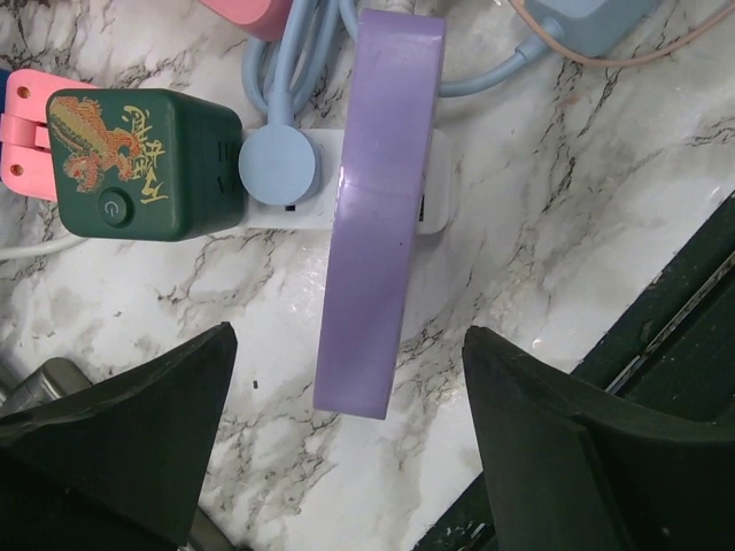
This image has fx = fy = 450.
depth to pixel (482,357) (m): 0.125
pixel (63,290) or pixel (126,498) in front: pixel (126,498)
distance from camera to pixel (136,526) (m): 0.086
